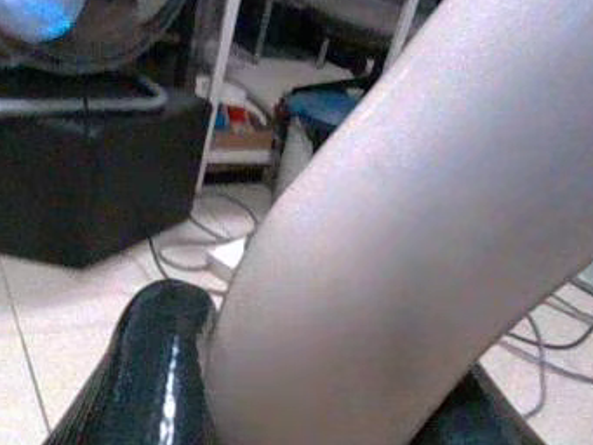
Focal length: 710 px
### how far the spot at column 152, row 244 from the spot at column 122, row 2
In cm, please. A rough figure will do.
46 cm

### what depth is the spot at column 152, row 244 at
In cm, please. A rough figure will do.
136 cm

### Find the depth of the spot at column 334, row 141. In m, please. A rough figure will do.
0.07 m

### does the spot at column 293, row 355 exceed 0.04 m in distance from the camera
Yes

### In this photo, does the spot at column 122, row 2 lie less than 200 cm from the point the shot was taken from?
Yes

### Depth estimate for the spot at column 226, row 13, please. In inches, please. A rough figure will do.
57 in

